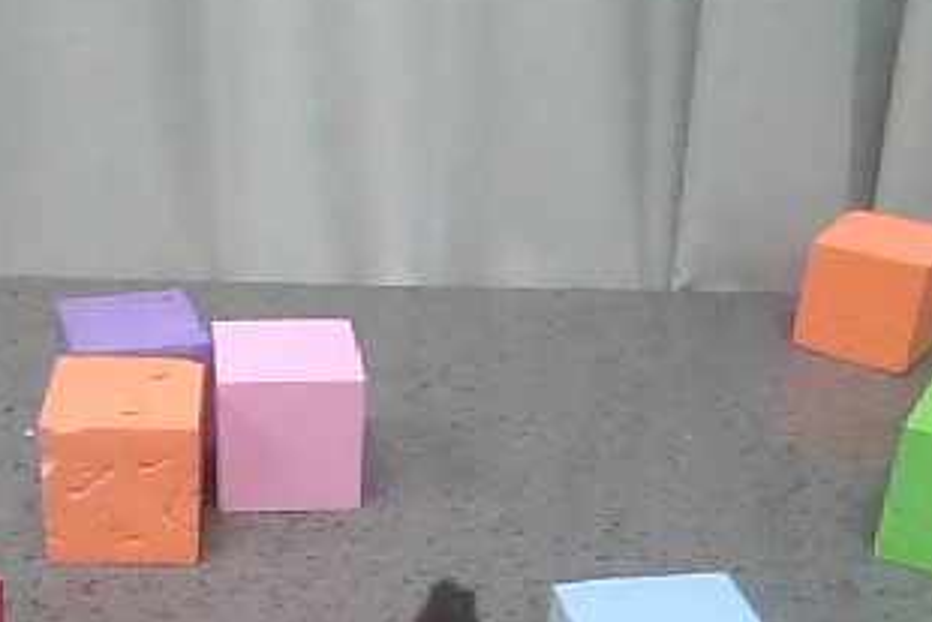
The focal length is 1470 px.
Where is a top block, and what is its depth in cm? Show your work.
Location: (879, 283)
Opposite edges: (861, 361), (896, 218)
Apparent span = √((896 - 861)² + (361 - 218)²) = 147 px
Actual span ≈ 7.7 cm
Depth = focal length × actual span / apparent span = 1470 × 7.7 / 147 = 77.0 cm
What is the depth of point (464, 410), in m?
0.71
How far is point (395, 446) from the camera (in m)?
0.67
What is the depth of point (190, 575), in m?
0.58
